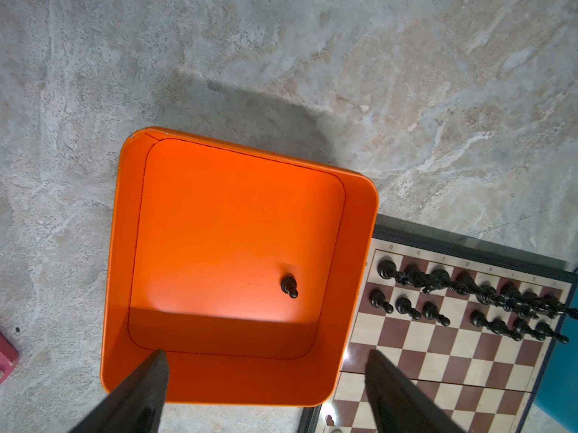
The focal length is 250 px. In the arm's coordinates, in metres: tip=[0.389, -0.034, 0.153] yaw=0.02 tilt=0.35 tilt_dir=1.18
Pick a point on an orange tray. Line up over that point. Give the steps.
Orange tray: at (230, 217)
Where the gripper would land: (241, 254)
Gap right in the image ≈ -0.009 m
Gap up in the image ≈ 0.033 m
Image right, in the arm's axes = (cos(yaw), sin(yaw)) = (cos(0.02), sin(0.02)) = (1.000, 0.020)
Image up, in the arm's axes = (-sin(yaw), cos(yaw)) = (-0.020, 1.000)
Move = gap right × image right + gap up × image up = -0.009 × (1.000, 0.020) + 0.033 × (-0.020, 1.000) = (-0.010, 0.033) m
Goal = tip + move = (0.389, -0.034) + (-0.010, 0.033) = (0.379, -0.001) m
Length of the move = √((-0.010)² + 0.033²) = 0.034 m
Lined up before the move (within 0.02 m)? 0.034 ≥ 0.02, so no
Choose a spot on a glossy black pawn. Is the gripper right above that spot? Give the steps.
Glossy black pawn: at (403, 306)
Where the gripper would land: (241, 254)
Gap right in the image ≈ 0.160 m
Gap up in the image ≈ -0.051 m
Image right, in the arm's axes = (cos(yaw), sin(yaw)) = (cos(0.02), sin(0.02)) = (1.000, 0.020)
Image up, in the arm's axes = (-sin(yaw), cos(yaw)) = (-0.020, 1.000)
Move = gap right × image right + gap up × image up = 0.160 × (1.000, 0.020) + (-0.051) × (-0.020, 1.000) = (0.161, -0.048) m
Goal = tip + move = (0.389, -0.034) + (0.161, -0.048) = (0.550, -0.082) m
Length of the move = √(0.161² + (-0.048)²) = 0.168 m
Lined up (within 0.02 m)? 0.168 ≥ 0.02, so no
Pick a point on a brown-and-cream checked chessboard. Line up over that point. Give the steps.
Brown-and-cream checked chessboard: at (476, 371)
Where the gripper would land: (241, 254)
Gap right in the image ≈ 0.269 m
Gap up in the image ≈ -0.139 m
Image right, in the arm's axes = (cos(yaw), sin(yaw)) = (cos(0.02), sin(0.02)) = (1.000, 0.020)
Image up, in the arm's axes = (-sin(yaw), cos(yaw)) = (-0.020, 1.000)
Move = gap right × image right + gap up × image up = 0.269 × (1.000, 0.020) + (-0.139) × (-0.020, 1.000) = (0.272, -0.134) m
Goal = tip + move = (0.389, -0.034) + (0.272, -0.134) = (0.661, -0.168) m
Length of the move = √(0.272² + (-0.134)²) = 0.303 m
Lined up before the move (within 0.02 m)? 0.303 ≥ 0.02, so no
